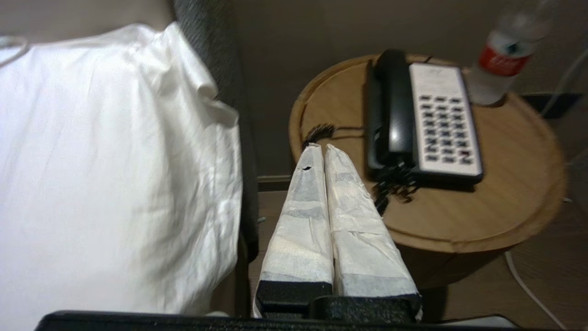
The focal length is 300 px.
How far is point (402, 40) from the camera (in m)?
0.645
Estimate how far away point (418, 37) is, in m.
0.643
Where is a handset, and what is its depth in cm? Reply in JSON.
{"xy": [395, 146], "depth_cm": 37.6}
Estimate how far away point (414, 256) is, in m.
0.371
